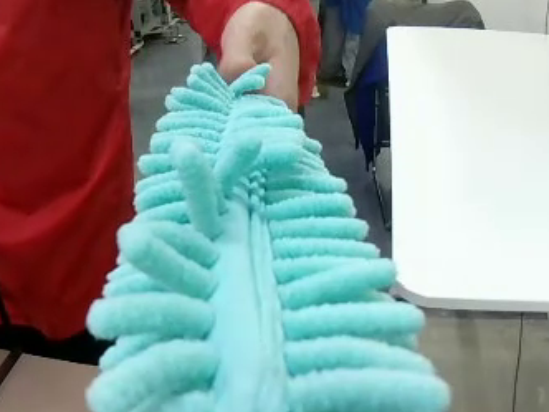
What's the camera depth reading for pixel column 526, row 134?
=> About 909 mm.
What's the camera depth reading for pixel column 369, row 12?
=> About 2171 mm.
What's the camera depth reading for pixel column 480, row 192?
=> About 757 mm.
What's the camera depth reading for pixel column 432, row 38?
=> About 1418 mm.
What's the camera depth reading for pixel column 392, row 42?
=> About 1402 mm.
